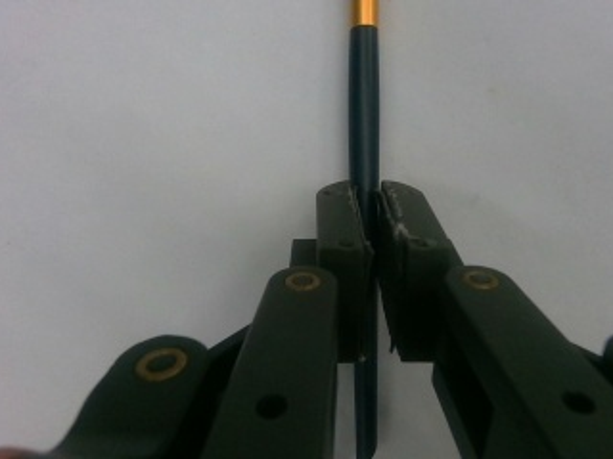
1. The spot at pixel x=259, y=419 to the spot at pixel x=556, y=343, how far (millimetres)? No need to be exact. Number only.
41
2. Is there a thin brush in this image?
yes
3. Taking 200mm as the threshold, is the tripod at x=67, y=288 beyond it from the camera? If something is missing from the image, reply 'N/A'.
N/A
